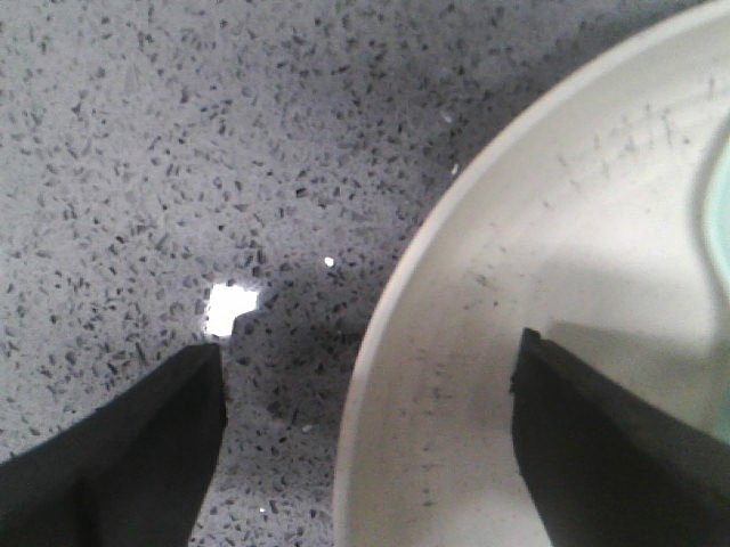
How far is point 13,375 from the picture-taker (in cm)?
14.2

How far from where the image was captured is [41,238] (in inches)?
5.49

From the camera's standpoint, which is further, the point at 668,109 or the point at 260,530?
the point at 260,530

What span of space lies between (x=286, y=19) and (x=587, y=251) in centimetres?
8.6

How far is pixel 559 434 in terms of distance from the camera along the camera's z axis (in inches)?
3.81

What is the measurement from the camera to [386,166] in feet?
0.43

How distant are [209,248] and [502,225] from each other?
2.72 inches

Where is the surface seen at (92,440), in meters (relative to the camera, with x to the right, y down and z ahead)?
(-0.037, 0.026, 0.076)

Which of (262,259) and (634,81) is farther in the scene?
(262,259)

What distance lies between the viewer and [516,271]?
124mm

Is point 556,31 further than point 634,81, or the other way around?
point 556,31

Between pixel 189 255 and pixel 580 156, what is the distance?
0.09 m

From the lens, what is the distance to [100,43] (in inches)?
5.32

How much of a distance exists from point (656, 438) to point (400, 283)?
0.05 metres

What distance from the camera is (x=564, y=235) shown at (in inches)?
4.82

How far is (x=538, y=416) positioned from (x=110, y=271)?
104mm

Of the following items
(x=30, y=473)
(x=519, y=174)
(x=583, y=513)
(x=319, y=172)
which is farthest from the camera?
(x=319, y=172)

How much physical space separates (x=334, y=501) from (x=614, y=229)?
85 millimetres

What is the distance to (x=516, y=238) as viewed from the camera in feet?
0.40

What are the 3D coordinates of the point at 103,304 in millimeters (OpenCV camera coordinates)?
(-65, 14, 139)

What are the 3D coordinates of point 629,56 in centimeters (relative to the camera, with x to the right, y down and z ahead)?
(4.6, -3.4, 10.0)

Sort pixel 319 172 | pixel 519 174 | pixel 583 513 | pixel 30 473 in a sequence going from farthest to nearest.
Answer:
pixel 319 172, pixel 519 174, pixel 583 513, pixel 30 473

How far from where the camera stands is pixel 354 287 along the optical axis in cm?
13.3
